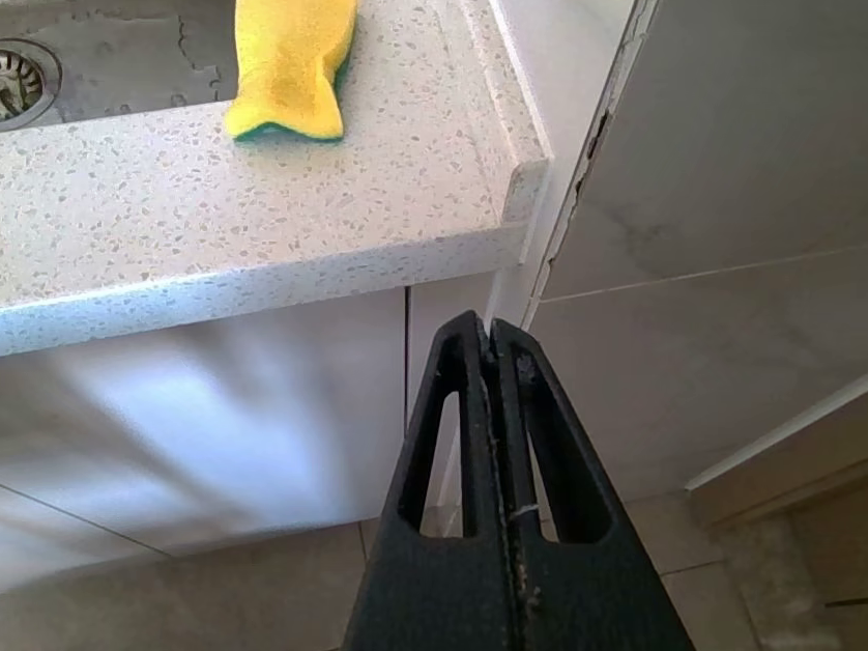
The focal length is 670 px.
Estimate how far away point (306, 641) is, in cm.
111.1
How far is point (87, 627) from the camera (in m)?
1.11
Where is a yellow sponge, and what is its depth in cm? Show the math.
Location: (292, 23)
Edge pixels: (238, 59), (338, 68)
Size in the image = sqrt((338 - 238)^2 + (68 - 59)^2) = 100 px
Physical size: about 4.9 cm
Distance = focal length * physical size / size in the image = 670 * 4.9 / 100 = 32.8 cm
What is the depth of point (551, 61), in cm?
24.3
